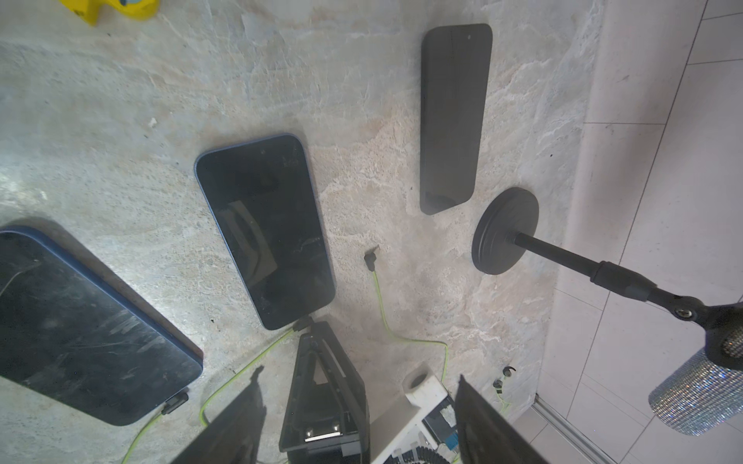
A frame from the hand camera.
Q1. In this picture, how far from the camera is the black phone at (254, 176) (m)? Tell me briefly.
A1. The camera is 0.176 meters from the black phone at (254, 176).

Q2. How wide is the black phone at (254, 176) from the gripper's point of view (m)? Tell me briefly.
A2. About 0.069 meters across.

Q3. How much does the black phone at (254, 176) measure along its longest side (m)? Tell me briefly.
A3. I'd put the black phone at (254, 176) at 0.144 meters.

